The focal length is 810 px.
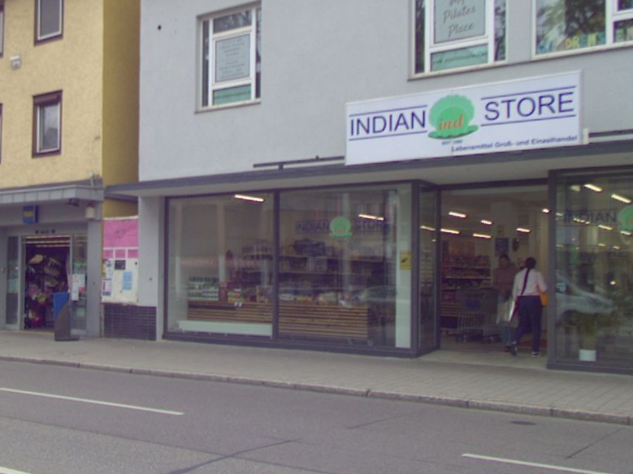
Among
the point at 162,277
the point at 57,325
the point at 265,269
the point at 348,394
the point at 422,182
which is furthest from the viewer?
the point at 57,325

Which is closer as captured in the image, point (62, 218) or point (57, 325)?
point (62, 218)

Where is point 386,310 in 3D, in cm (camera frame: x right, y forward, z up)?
(117, 1487, -126)

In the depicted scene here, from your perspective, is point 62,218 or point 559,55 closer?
point 559,55

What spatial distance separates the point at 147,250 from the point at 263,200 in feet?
9.72

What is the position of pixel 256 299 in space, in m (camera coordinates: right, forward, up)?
(-1.26, 16.96, -1.28)

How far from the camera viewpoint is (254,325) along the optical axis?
16.4 m

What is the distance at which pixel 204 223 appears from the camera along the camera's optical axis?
18.2 metres

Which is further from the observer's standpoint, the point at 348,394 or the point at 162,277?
the point at 162,277

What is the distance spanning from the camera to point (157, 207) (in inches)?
665

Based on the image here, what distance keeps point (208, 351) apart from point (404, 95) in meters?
5.69

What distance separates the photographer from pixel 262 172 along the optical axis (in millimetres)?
15680

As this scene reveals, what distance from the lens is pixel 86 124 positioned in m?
18.0

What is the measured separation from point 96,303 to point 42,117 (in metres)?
4.88

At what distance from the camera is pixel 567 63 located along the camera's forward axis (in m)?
13.2

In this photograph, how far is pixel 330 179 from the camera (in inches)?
568

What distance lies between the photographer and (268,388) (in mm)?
11281

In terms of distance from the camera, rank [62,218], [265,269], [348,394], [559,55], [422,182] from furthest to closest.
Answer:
[265,269], [62,218], [422,182], [559,55], [348,394]

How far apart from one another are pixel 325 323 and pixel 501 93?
5416 mm

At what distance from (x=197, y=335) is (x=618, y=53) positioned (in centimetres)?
939

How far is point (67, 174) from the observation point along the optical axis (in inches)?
718

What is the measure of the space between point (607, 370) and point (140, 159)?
1086 centimetres

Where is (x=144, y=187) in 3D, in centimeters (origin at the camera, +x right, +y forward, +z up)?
(-334, 1561, 97)
